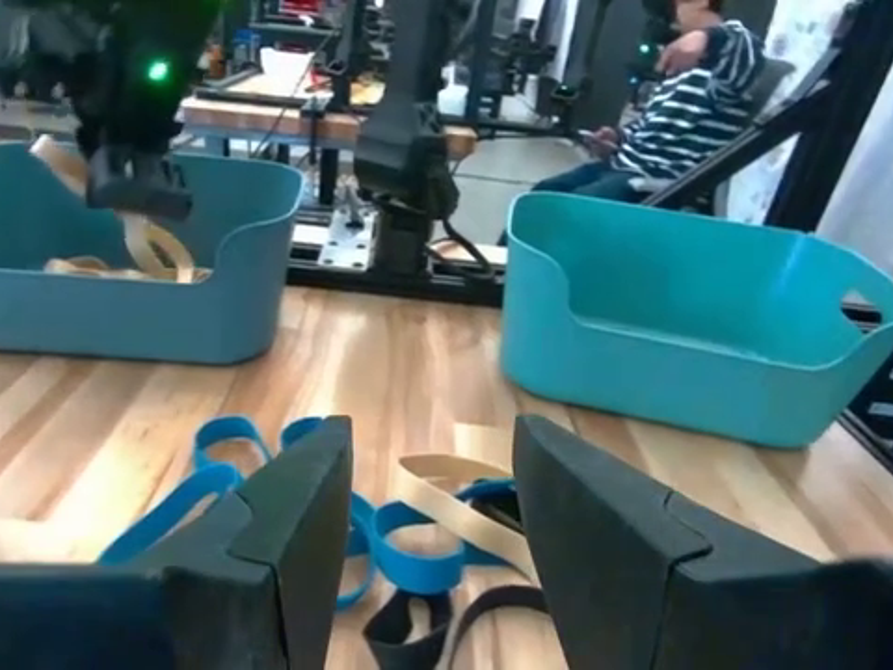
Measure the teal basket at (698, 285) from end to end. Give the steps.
True size ~ 24.9 cm
Opposite edges: (506, 284), (883, 359)
Size in pixels = sqrt((883 - 506)**2 + (359 - 284)**2) = 384 px
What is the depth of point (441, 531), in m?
0.34
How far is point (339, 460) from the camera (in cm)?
8.6
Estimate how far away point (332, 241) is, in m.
0.67
